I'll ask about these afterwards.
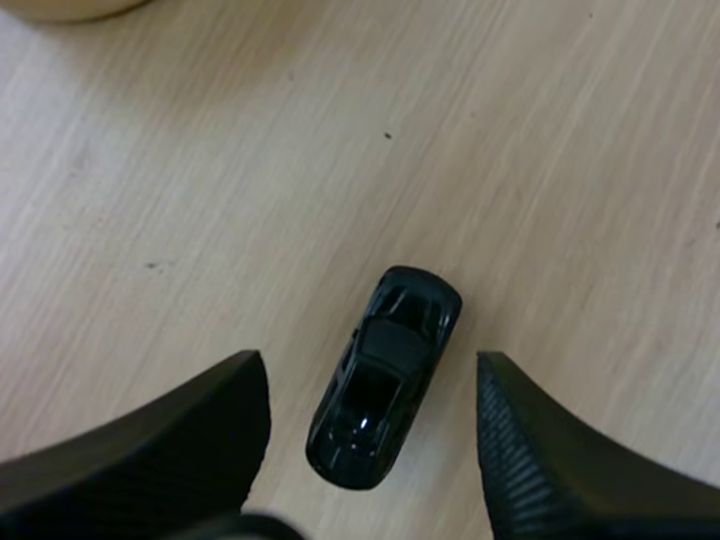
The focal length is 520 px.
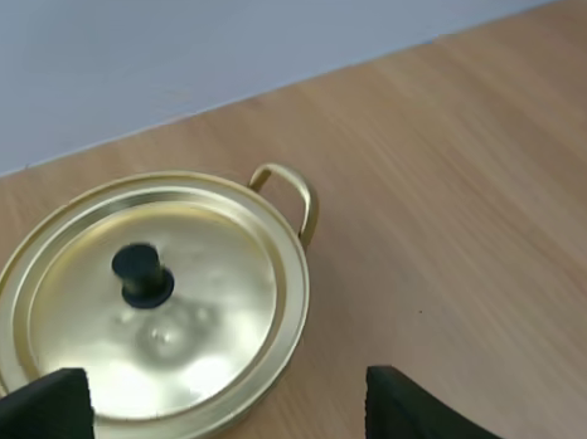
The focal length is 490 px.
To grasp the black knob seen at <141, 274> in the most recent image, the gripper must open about 2.2 cm.
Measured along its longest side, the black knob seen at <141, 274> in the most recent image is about 3.3 cm.
